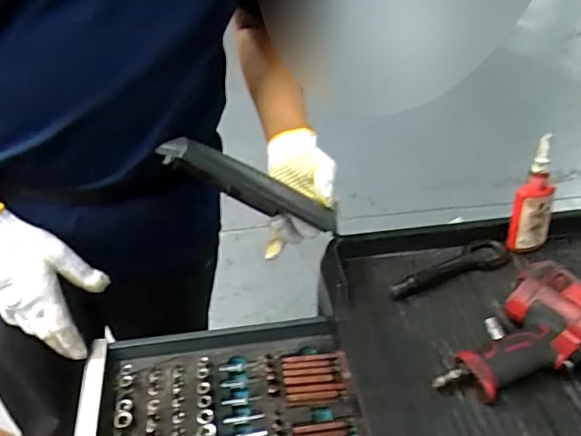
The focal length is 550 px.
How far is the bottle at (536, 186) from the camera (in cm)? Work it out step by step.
Edge pixels: (545, 134), (525, 252)
Physical size across the line of sight ≈ 15.3 cm
Size in the image = √((545 - 525)² + (252 - 134)²) = 120 px
Distance = focal length × physical size / size in the image = 550 × 15.3 / 120 = 70.1 cm
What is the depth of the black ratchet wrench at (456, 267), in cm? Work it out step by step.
Edge pixels: (389, 288), (507, 249)
Physical size across the line of sight ≈ 16.2 cm
Size in the image = √((507 - 389)² + (288 - 249)²) = 124 px
Distance = focal length × physical size / size in the image = 550 × 16.2 / 124 = 71.9 cm
